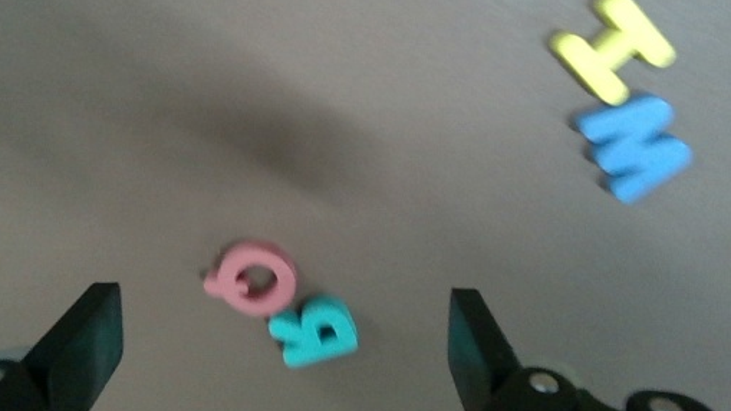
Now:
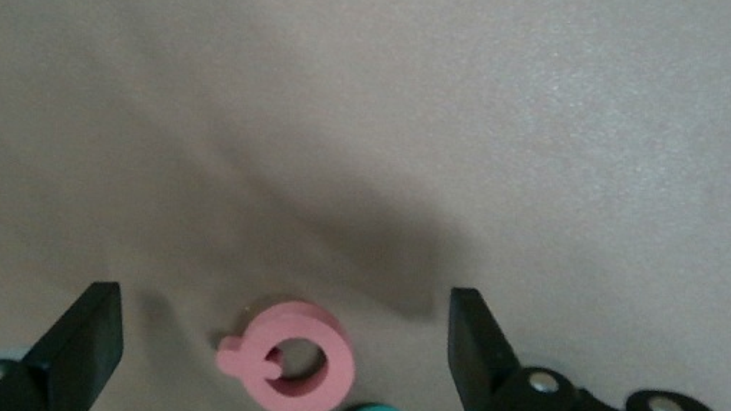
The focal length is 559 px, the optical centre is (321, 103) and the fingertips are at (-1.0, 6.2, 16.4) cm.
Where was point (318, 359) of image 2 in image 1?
[271, 275]
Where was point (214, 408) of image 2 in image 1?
[206, 315]
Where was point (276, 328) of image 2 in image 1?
[240, 260]
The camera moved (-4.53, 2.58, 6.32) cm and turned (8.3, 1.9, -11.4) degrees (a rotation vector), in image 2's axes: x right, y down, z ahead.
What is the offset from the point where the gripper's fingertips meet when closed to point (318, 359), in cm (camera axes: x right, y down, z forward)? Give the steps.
Match in image 1: (271, 275)
Lens distortion: small
Without the rotation = (271, 275) rotated by (-8.3, -1.9, 11.4) degrees = (206, 353)
Shift in x = 206 - 318 = -112 px
Pixels from centre = 206 - 321 = -115 px
Depth = (focal length * move right - pixels from centre * move ahead) / shift = (559 * (-4.53) - (-115) * 6.32) / (-112) = (-2532.27 - (-726.8)) / (-112) = -1805.47 / (-112) = 16.1 cm
Right of the camera = (x - centre x) * depth / focal length = (318 - 321) * 16.1 / 559 = -0.1 cm
Down from the camera = (y - centre y) * depth / focal length = (359 - 103) * 16.1 / 559 = 7.4 cm
Offset = (right, down, depth) - fingertips = (-0.1, 7.4, 16.1) - (-1.0, 6.2, 16.4) = (0.9, 1.2, -0.3) cm
Between the fingers? maybe
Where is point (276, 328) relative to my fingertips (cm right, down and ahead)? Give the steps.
Match in image 1: (240, 260)
Lens distortion: small
Without the rotation = (240, 260) rotated by (-8.3, -1.9, 11.4) degrees = (177, 330)
Shift in x = 177 - 276 = -99 px
Pixels from centre = 177 - 321 = -144 px
Depth = (focal length * move right - pixels from centre * move ahead) / shift = (559 * (-4.53) - (-144) * 6.32) / (-99) = (-2532.27 - (-910.08)) / (-99) = -1622.19 / (-99) = 16.4 cm
Right of the camera = (x - centre x) * depth / focal length = (276 - 321) * 16.4 / 559 = -1.3 cm
Down from the camera = (y - centre y) * depth / focal length = (328 - 103) * 16.4 / 559 = 6.6 cm
Offset = (right, down, depth) - fingertips = (-1.3, 6.6, 16.4) - (-1.0, 6.2, 16.4) = (-0.3, 0.4, 0.0) cm
Between the fingers? yes
